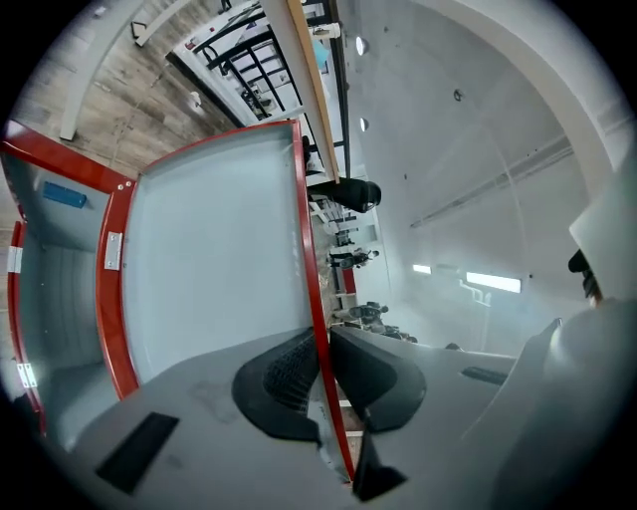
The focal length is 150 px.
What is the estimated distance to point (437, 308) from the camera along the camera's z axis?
3788 mm

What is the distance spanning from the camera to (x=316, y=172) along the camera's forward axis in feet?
3.943

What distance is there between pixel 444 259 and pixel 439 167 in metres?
2.465

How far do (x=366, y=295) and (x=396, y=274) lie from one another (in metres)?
1.391

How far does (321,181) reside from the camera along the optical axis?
38.93 inches

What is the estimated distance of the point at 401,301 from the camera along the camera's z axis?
17.349 ft

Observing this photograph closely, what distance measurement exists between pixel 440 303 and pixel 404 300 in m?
1.691

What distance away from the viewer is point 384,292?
5.399 m

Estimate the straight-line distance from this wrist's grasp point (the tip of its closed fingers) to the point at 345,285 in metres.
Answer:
5.521

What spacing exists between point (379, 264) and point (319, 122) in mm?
5543

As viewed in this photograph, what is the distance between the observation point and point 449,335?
2.636m

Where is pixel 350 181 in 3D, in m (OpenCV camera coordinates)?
(0.231, -0.566, 1.099)

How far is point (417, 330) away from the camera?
3.368 metres

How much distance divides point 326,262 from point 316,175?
385.1 centimetres

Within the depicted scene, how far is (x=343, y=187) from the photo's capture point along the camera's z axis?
1.171 meters

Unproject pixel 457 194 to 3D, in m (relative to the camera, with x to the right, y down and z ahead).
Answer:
(3.056, -1.340, 2.575)

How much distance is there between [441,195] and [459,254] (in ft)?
5.104

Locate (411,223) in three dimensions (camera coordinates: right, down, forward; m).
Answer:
(3.454, -1.175, 5.217)

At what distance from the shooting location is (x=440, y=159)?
2.726m
